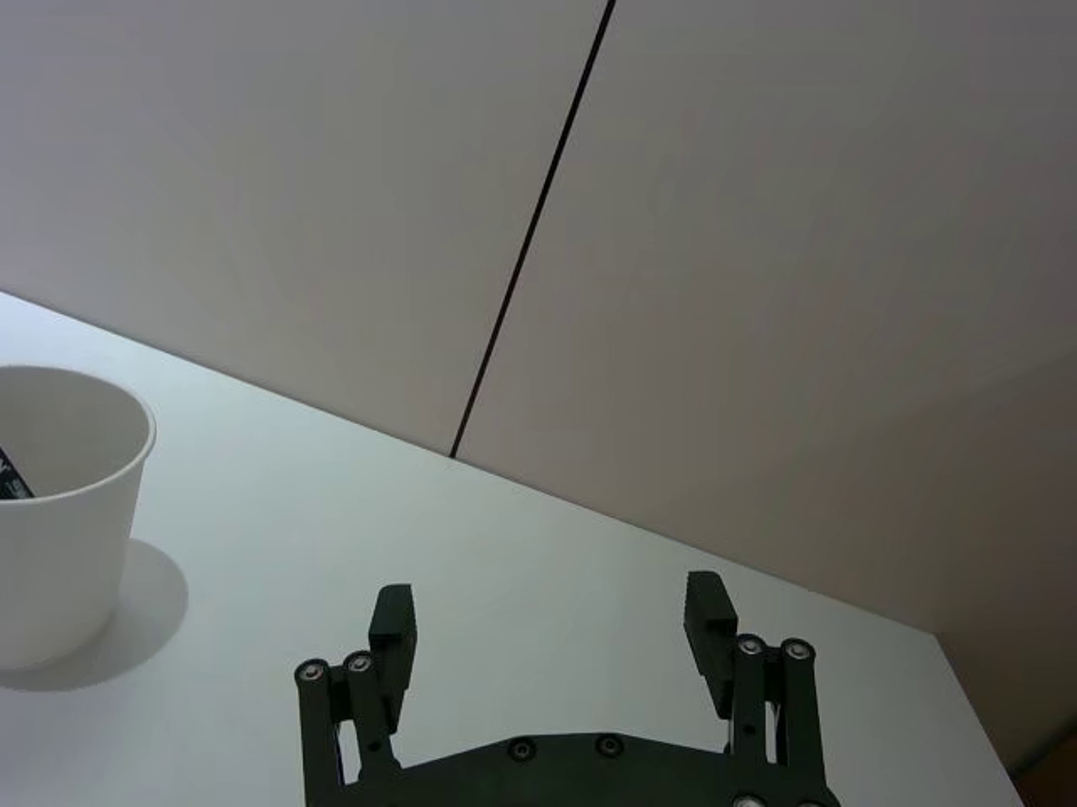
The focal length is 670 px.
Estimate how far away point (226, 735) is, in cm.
30.2
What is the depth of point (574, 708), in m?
0.383
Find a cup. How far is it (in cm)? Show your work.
Pixel: (76, 432)
Edge pixels: (78, 372), (78, 646)
Span in pixels = 646 − 372 = 274 px
Actual span ≈ 12.6 cm
Distance = focal length × actual span ÷ span in pixels = 670 × 12.6 ÷ 274 = 30.8 cm
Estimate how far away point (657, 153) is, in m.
0.406
